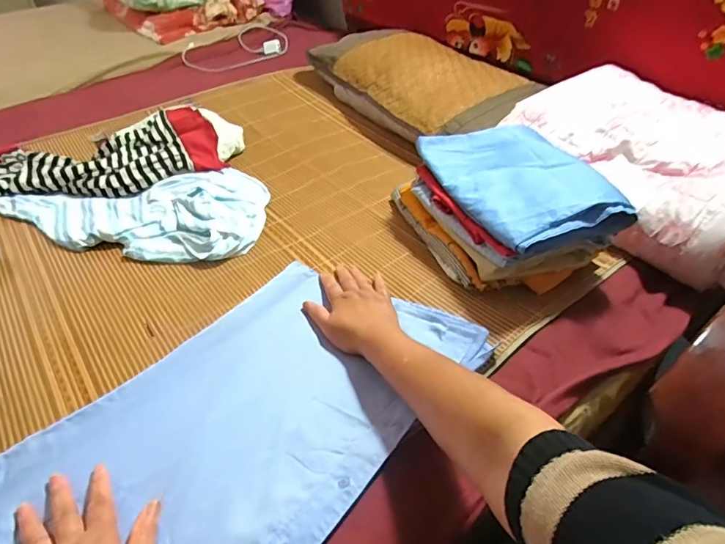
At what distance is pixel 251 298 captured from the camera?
637mm

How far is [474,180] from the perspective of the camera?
688mm

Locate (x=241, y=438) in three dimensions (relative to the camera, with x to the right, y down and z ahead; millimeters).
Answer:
(-126, 173, 484)

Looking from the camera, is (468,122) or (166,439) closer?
(166,439)

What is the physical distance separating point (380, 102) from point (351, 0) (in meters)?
0.611

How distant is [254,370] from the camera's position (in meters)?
0.550

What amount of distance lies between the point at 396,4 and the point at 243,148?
0.672m

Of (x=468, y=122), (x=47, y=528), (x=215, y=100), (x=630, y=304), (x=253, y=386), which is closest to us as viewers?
(x=47, y=528)

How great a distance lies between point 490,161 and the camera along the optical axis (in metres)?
0.709

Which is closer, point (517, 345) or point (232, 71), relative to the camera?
point (517, 345)

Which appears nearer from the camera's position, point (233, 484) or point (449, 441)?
point (449, 441)

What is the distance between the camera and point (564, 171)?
0.659 metres

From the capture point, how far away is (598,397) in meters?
0.581

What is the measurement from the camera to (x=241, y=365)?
0.553 metres

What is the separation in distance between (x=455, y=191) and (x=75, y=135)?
816 mm

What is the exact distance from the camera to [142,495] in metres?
0.431

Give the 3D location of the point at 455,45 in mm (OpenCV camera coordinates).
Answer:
(236, -579, 1213)

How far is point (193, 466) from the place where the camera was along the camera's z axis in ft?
1.493

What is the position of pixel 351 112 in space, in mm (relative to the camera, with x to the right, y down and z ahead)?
(-27, -368, 1086)

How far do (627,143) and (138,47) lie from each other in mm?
1325

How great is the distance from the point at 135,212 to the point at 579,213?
666 millimetres

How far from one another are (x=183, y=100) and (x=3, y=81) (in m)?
0.585

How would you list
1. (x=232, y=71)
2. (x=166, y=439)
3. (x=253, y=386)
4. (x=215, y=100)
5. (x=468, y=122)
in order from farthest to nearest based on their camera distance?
(x=232, y=71) > (x=215, y=100) > (x=468, y=122) > (x=253, y=386) > (x=166, y=439)
